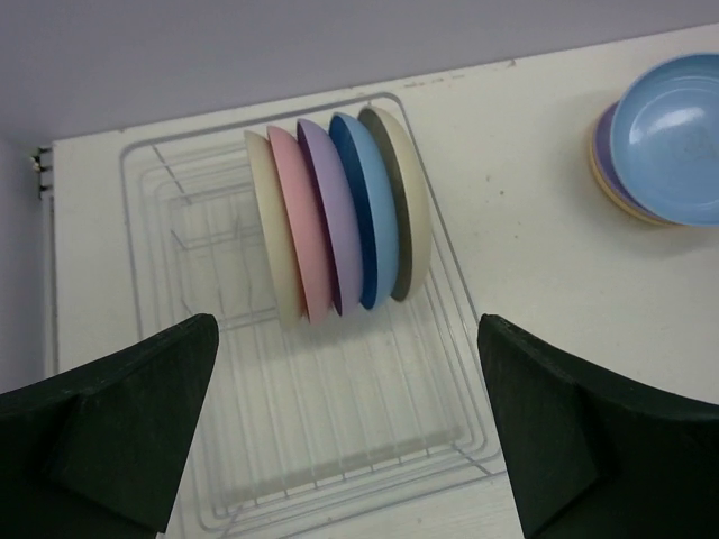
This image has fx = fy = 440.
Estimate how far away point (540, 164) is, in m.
0.584
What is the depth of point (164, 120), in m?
0.589
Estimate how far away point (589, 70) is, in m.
0.637
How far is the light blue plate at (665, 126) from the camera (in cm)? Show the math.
True span ≈ 19.6 cm
Edge pixels: (664, 63), (664, 218)
Span in the image = 218 - 63 = 155 px
Distance from the camera = focal length × true span / span in the image = 440 × 19.6 / 155 = 55.6 cm
